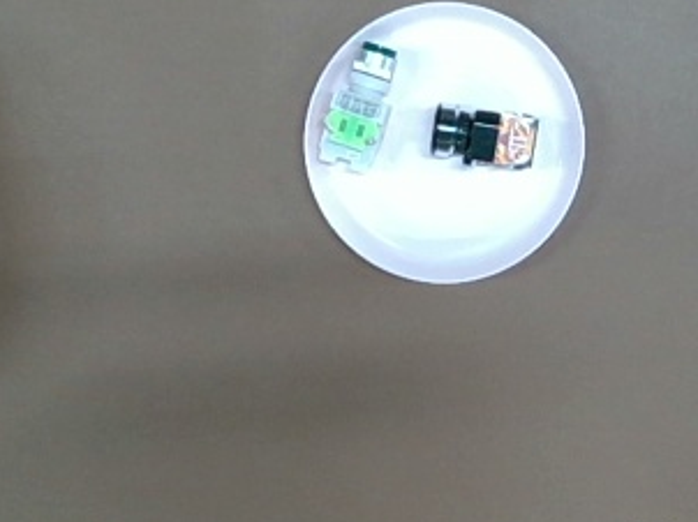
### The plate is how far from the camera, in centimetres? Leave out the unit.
61.1

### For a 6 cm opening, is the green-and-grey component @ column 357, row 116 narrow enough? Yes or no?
yes

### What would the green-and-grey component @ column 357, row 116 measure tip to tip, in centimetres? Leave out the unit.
7.9

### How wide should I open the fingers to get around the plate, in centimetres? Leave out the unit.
18.4

